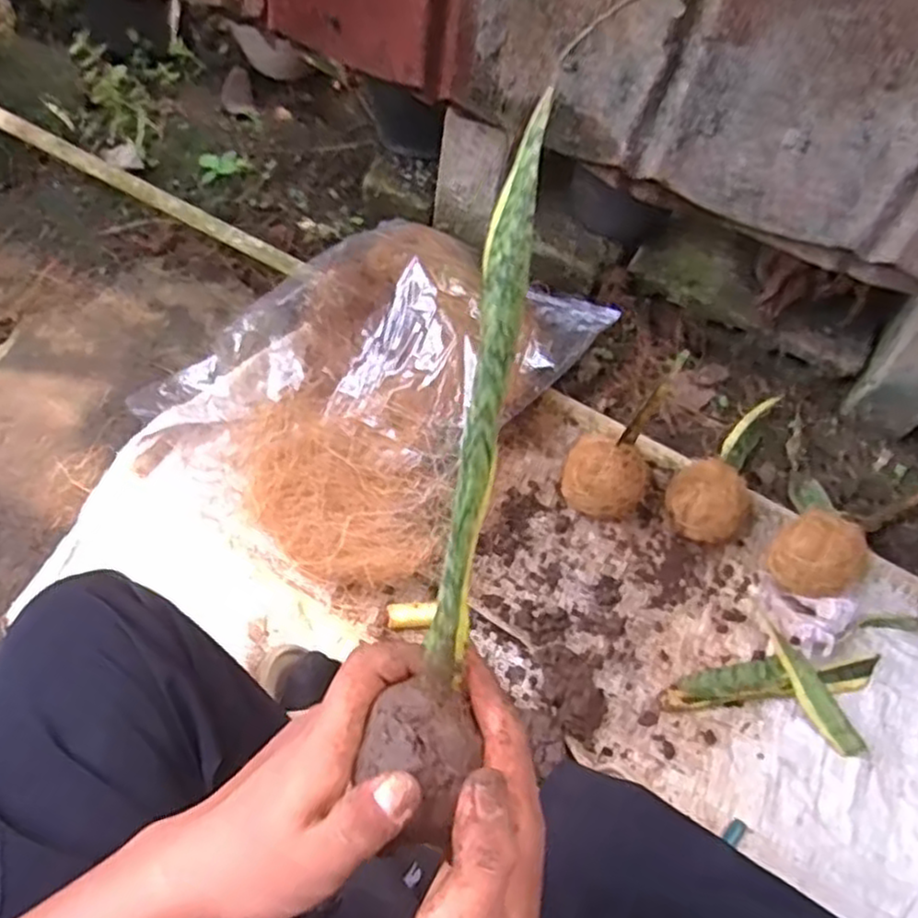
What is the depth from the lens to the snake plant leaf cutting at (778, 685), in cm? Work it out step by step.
Edges: (665, 691), (874, 667)
True size parallel to the image plane ≈ 21.2 cm
Size in pixels = √((874 − 665)² + (691 − 667)²) = 210 px
Focal length ≈ 730 px
Depth = focal length × true size / size in pixels = 730 × 21.2 / 210 = 73.7 cm
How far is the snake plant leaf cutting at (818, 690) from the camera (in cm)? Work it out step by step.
Edges: (763, 617), (854, 757)
True size parallel to the image plane ≈ 16.6 cm
Size in pixels = √((854 − 763)² + (757 − 617)²) = 167 px
Depth = focal length × true size / size in pixels = 730 × 16.6 / 167 = 72.6 cm
